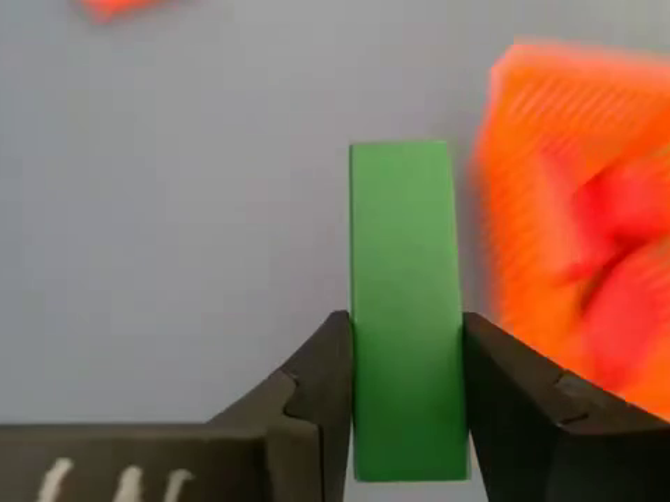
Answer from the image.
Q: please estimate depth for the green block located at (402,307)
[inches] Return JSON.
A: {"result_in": 3.6}
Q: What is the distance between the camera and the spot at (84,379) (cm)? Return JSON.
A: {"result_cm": 17.6}
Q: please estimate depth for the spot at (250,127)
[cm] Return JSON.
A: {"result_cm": 23.0}
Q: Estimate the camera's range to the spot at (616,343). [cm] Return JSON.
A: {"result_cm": 18.1}
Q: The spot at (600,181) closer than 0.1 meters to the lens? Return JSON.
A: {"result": false}
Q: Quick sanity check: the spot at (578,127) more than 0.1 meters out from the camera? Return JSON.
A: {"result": true}
